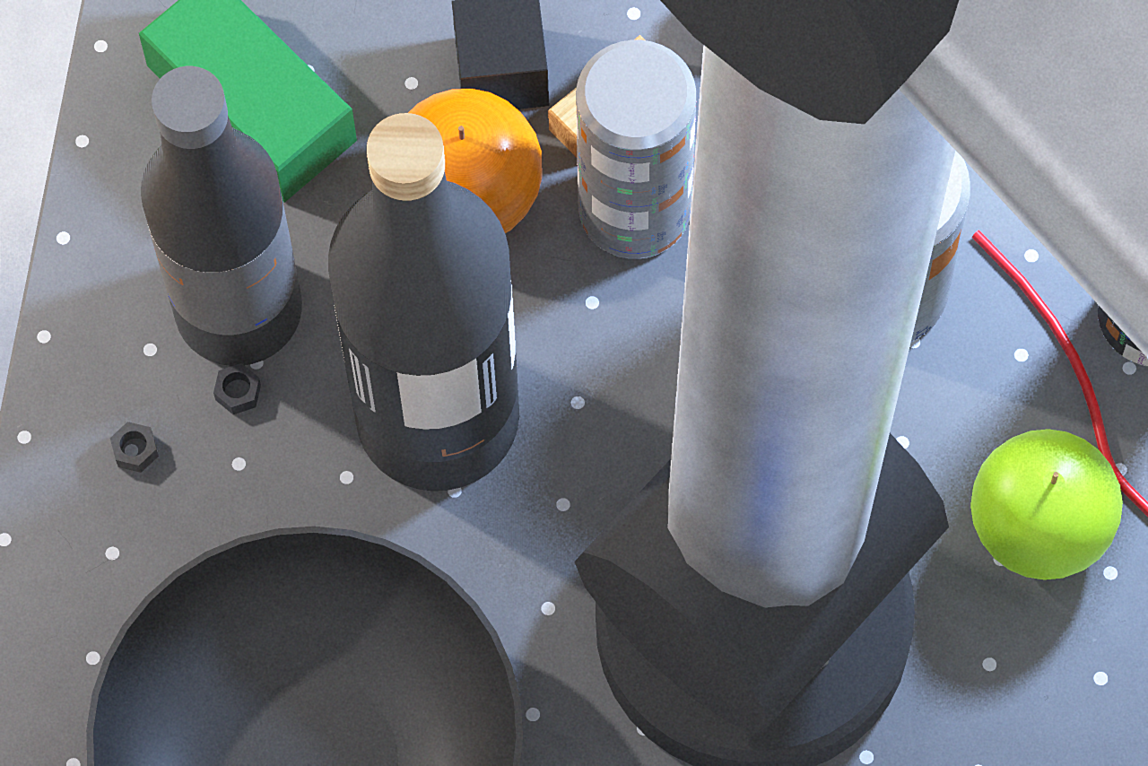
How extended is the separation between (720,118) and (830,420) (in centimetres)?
22.7

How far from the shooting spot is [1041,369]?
72.11 inches

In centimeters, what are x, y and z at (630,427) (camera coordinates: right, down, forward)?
(2.6, 2.0, 182.4)

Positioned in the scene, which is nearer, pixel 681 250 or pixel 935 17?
pixel 935 17

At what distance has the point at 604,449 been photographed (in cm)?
182.0

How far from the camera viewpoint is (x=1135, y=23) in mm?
1054

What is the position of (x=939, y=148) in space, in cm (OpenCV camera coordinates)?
(11.2, -7.2, 120.9)

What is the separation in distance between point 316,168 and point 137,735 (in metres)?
0.289

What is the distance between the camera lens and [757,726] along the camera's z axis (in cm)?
166.2

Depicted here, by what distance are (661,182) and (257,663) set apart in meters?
0.282

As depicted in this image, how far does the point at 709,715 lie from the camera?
5.704ft

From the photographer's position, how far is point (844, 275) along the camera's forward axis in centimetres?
127.5

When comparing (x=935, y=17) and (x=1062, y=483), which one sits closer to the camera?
(x=935, y=17)

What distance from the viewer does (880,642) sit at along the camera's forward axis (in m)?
1.750

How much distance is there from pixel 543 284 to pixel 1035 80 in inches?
31.79

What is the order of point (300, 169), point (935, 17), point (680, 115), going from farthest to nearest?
1. point (300, 169)
2. point (680, 115)
3. point (935, 17)

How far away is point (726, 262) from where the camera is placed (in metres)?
1.298
